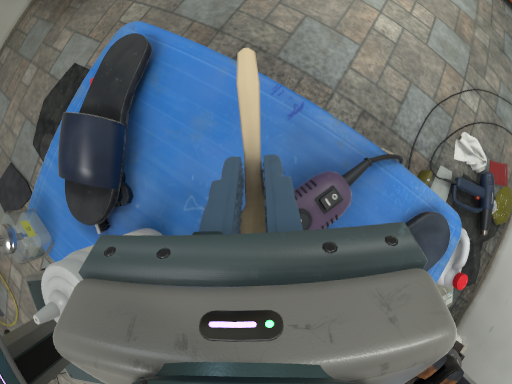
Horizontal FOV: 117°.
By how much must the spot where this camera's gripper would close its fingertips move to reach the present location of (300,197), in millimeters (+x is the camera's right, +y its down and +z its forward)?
(44, 20, 73)

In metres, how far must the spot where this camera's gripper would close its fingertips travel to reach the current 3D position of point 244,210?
0.028

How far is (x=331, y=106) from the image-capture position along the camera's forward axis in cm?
77.2

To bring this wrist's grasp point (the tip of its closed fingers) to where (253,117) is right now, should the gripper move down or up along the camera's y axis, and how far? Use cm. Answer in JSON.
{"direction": "up", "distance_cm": 3.5}

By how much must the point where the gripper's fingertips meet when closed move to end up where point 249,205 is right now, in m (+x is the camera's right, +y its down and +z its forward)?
(-0.002, 0.024, 0.000)

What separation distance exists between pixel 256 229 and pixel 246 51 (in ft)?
0.413

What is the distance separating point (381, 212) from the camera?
0.279 m

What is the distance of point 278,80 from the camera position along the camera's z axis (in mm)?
775

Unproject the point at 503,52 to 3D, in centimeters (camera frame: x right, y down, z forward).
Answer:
(135.6, -76.4, 73.2)

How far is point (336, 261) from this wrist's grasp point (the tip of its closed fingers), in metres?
0.106

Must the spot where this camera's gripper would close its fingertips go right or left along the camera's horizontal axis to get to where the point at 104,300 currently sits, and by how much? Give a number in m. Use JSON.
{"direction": "left", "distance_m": 0.040}

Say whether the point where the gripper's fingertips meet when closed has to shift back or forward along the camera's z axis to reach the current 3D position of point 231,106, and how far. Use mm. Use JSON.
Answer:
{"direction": "forward", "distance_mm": 119}

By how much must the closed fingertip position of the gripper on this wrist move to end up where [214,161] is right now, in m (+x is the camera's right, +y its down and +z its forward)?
(-0.046, -0.020, 0.121)

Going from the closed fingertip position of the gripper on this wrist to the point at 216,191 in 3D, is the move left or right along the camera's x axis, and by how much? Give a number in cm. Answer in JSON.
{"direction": "left", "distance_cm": 1.8}

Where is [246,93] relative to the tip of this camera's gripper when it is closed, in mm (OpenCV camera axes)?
(-5, -52, -1)

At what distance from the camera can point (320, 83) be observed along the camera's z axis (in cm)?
77.1

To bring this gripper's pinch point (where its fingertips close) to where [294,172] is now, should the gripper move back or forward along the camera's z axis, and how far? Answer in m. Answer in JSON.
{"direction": "forward", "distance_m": 0.118}

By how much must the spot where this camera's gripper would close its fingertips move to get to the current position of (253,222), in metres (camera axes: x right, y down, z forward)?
(0.000, 0.035, 0.000)
